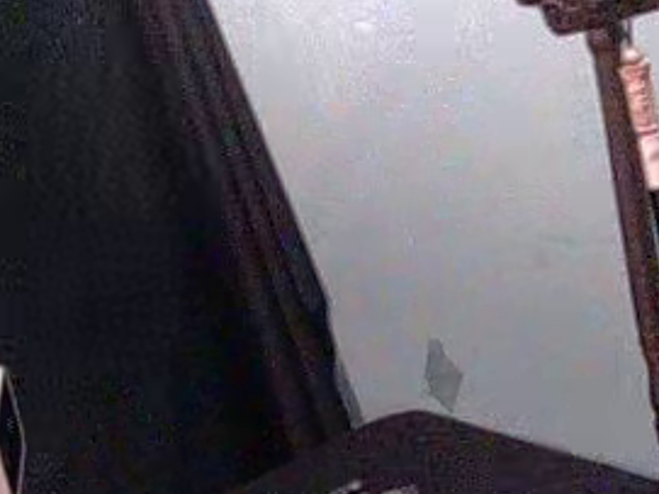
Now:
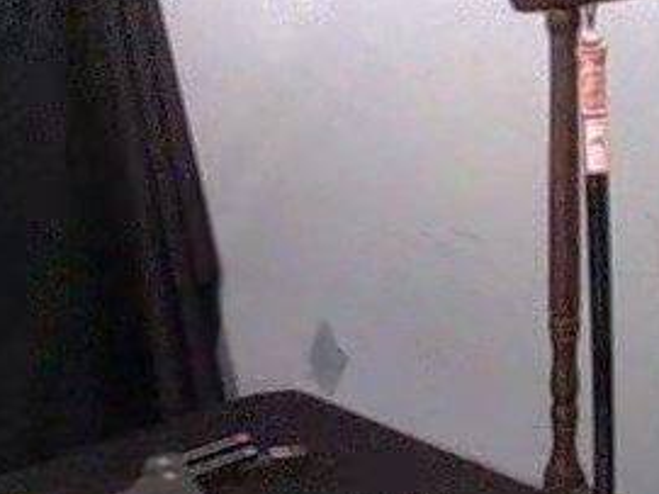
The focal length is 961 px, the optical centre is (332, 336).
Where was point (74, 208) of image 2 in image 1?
[178, 262]
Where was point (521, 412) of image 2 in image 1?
[642, 408]
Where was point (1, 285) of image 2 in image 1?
[121, 347]
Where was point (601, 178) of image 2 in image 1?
out of view
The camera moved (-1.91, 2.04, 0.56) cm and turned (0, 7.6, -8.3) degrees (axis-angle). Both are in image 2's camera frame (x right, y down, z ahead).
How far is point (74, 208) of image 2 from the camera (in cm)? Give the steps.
Match in image 1: (178, 262)
Lens distortion: small
Without the rotation = (178, 262) rotated by (0, -7.6, 8.3) degrees = (57, 228)
Parallax in y = 228 - 208 = 20 px
Pixels from centre = 228 - 336 = -108 px
Depth = (focal length * move down - pixels from centre * move ahead) / parallax = (961 * 2.04 - (-108) * 0.56) / 20 = (1960.44 - (-60.48)) / 20 = 2020.92 / 20 = 101.0 cm
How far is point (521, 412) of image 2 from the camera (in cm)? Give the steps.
Match in image 1: (642, 408)
Lens distortion: small
Without the rotation = (642, 408) rotated by (0, -7.6, 8.3) degrees = (494, 439)
Parallax in x = 494 - 521 = -27 px
Pixels from centre = 494 - 332 = 162 px
Depth = (focal length * move right - pixels from centre * move ahead) / parallax = (961 * (-1.91) - 162 * 0.56) / (-27) = (-1835.51 - 90.72) / (-27) = -1926.23 / (-27) = 71.3 cm
